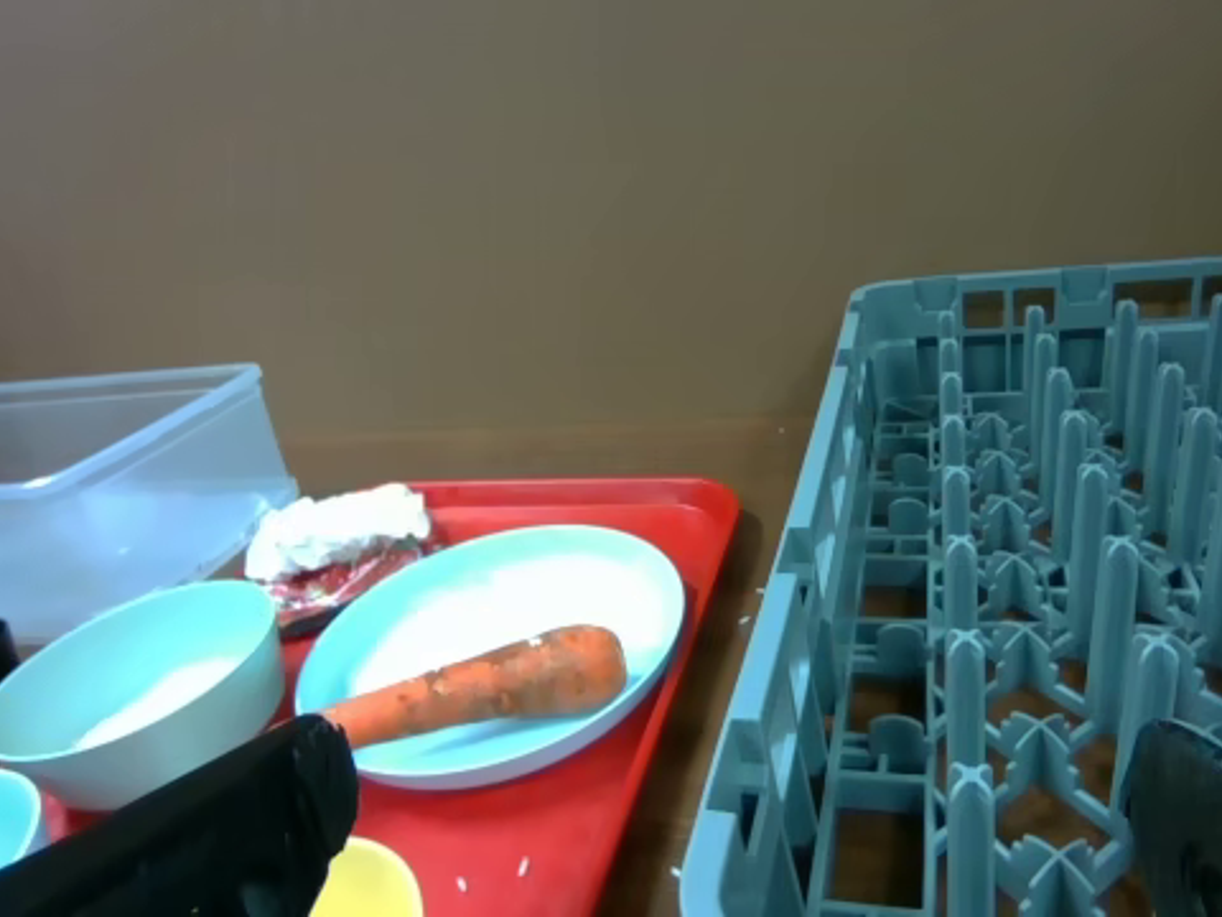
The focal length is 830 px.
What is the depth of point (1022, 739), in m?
0.283
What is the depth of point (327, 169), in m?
0.618
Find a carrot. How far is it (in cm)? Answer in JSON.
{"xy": [479, 689], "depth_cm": 33.6}
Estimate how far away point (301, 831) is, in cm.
8.5
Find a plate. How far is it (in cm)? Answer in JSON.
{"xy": [502, 612], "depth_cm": 43.9}
